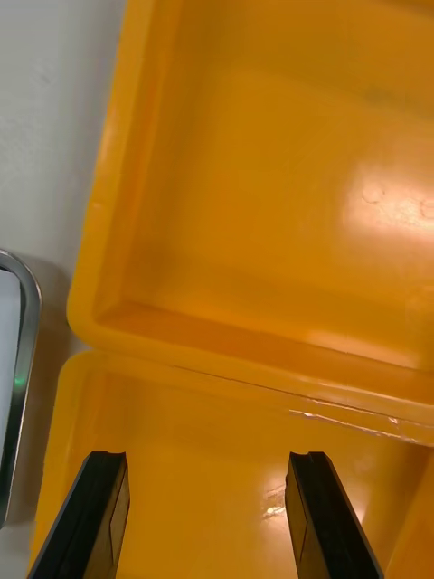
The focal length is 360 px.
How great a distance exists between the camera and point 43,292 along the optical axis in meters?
0.30

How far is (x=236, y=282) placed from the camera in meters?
0.29

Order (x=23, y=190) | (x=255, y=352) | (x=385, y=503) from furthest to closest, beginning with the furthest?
(x=385, y=503) → (x=23, y=190) → (x=255, y=352)

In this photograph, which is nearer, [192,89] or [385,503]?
[192,89]

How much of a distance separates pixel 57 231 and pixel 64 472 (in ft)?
0.60

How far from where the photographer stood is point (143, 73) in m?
0.21

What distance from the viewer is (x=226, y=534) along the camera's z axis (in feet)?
1.09

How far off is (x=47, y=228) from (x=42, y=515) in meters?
0.22

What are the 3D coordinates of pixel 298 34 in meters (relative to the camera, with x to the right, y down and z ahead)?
(0.067, -0.190, 0.263)

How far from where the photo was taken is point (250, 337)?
0.29m

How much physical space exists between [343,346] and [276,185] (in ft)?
0.48

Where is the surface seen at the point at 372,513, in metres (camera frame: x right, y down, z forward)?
(0.153, 0.211, 0.332)

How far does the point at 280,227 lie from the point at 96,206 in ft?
0.47

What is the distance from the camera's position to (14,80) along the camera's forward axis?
0.879 feet

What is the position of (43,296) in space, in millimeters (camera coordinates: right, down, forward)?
(-138, 6, 297)

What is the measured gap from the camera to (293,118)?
273 mm

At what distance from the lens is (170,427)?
31.5cm

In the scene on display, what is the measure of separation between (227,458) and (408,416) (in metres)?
0.16

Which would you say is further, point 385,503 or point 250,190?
point 385,503

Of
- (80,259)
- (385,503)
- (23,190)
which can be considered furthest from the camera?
(385,503)

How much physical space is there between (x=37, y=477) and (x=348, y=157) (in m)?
0.39

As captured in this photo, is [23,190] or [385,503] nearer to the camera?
[23,190]

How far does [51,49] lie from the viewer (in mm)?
264
